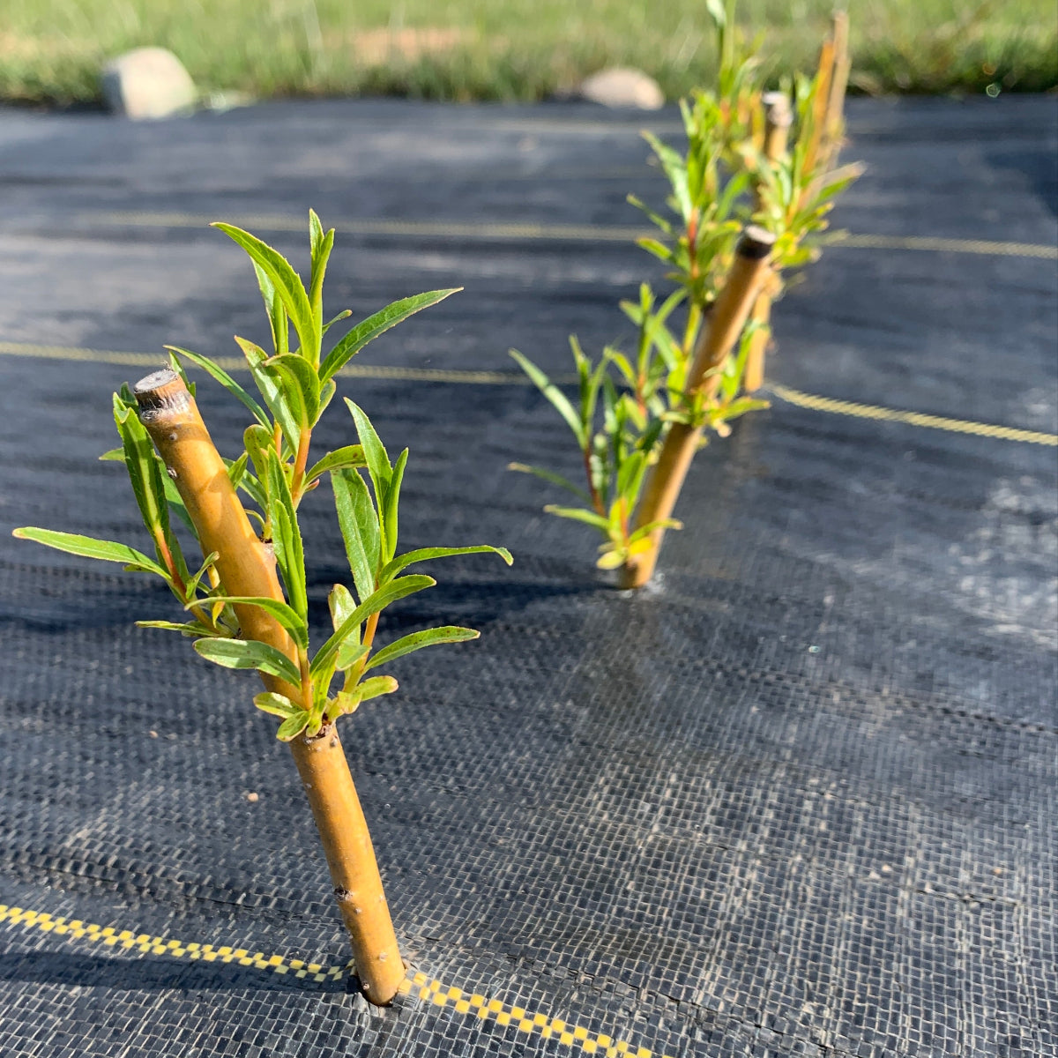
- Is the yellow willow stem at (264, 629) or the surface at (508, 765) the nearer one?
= yellow willow stem at (264, 629)
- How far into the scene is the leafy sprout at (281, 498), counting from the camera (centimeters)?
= 25.3
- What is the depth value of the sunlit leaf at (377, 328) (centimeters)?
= 26.4
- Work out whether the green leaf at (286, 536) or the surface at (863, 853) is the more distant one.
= surface at (863, 853)
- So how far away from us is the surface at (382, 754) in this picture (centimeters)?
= 40.0
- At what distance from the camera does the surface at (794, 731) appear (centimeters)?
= 40.2
